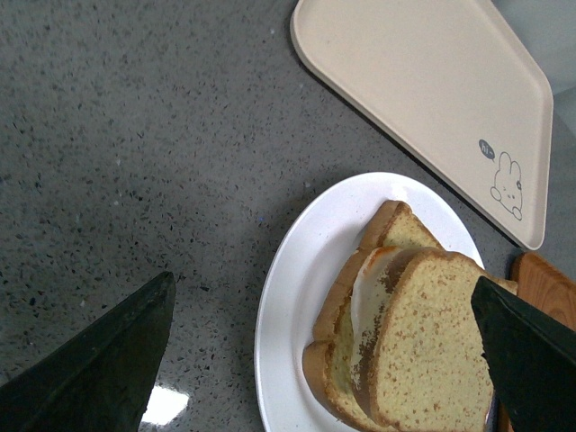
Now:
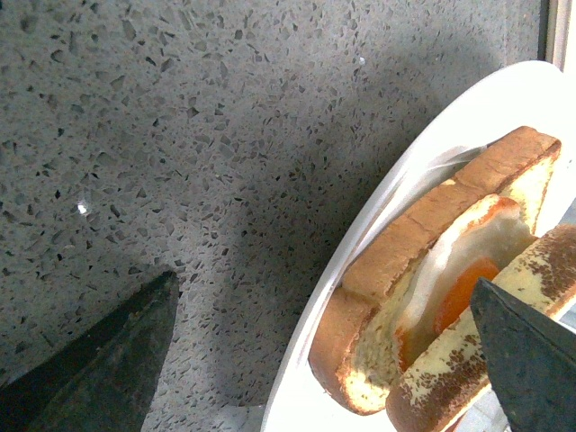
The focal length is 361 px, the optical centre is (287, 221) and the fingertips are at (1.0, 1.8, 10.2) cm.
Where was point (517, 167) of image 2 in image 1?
[383, 227]
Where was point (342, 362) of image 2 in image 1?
[326, 386]
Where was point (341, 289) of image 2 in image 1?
[313, 343]
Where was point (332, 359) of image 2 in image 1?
[320, 387]
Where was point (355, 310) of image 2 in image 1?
[319, 350]
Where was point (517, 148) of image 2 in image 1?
[382, 216]
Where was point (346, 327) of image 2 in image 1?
[317, 362]
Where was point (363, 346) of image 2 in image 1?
[338, 373]
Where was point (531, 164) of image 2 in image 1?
[391, 221]
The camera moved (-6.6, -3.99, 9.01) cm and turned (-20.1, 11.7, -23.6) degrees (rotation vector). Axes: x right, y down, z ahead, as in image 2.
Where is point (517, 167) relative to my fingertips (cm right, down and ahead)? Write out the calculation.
Same point in image 1: (383, 227)
Lens distortion: small
Corrected for the turn = (383, 227) rotated by (20.1, -11.7, 23.6) degrees = (326, 125)
Disparity in x = 326 - 517 = -191 px
Pixels from centre = 326 - 287 = 39 px
Depth = (focal length · move right - pixels from centre · move ahead) / disparity = (361 · (-6.6) - 39 · 9.01) / (-191) = (-2382.6 - 351.39) / (-191) = -2733.99 / (-191) = 14.3 cm
Right of the camera = (x - centre x) · depth / focal length = (517 - 287) · 14.3 / 361 = 9.1 cm
Down from the camera = (y - centre y) · depth / focal length = (167 - 221) · 14.3 / 361 = -2.1 cm
From the fingertips = (right, down, depth) - fingertips = (9.1, -2.1, 14.3) - (1.0, 1.8, 10.2) = (8.1, -3.9, 4.1) cm
If I closed now, would that point be between the fingertips? no
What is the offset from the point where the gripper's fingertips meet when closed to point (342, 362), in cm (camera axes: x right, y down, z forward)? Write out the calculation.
Same point in image 1: (326, 386)
Lens distortion: small
Corrected for the turn = (326, 386) rotated by (20.1, -11.7, 23.6) degrees = (214, 240)
Disparity in x = 214 - 342 = -128 px
Pixels from centre = 214 - 287 = -73 px
Depth = (focal length · move right - pixels from centre · move ahead) / disparity = (361 · (-6.6) - (-73) · 9.01) / (-128) = (-2382.6 - (-657.73)) / (-128) = -1724.87 / (-128) = 13.5 cm
Right of the camera = (x - centre x) · depth / focal length = (342 - 287) · 13.5 / 361 = 2.1 cm
Down from the camera = (y - centre y) · depth / focal length = (362 - 221) · 13.5 / 361 = 5.3 cm
From the fingertips = (right, down, depth) - fingertips = (2.1, 5.3, 13.5) - (1.0, 1.8, 10.2) = (1.1, 3.5, 3.3) cm
If I closed now, would that point be between the fingertips? no
